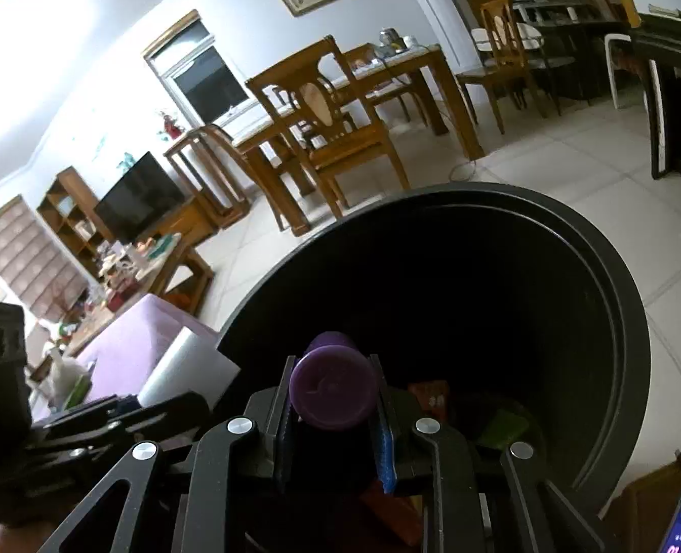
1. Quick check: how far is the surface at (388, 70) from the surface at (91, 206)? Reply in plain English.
The Euclidean distance from the surface at (388, 70) to the surface at (91, 206) measures 4.05 m.
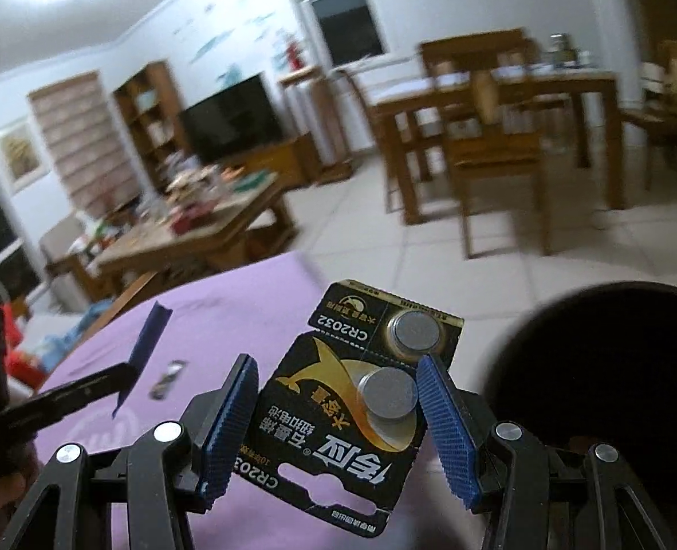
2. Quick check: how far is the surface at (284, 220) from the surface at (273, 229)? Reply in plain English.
The Euclidean distance from the surface at (284, 220) to the surface at (273, 229) measures 0.11 m.
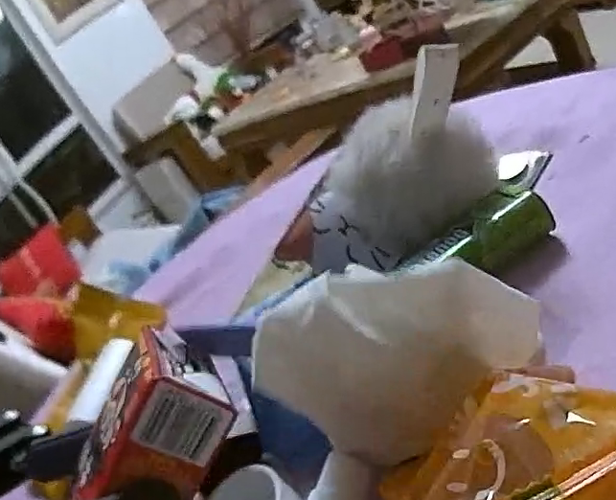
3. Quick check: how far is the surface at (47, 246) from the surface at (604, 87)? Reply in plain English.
The Euclidean distance from the surface at (47, 246) to the surface at (604, 87) measures 2.81 m.
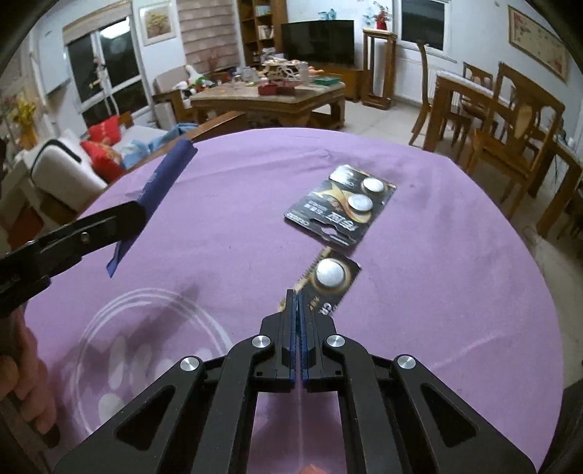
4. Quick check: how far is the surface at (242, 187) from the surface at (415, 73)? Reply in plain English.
The Euclidean distance from the surface at (242, 187) to the surface at (415, 73) measures 3.42 m.
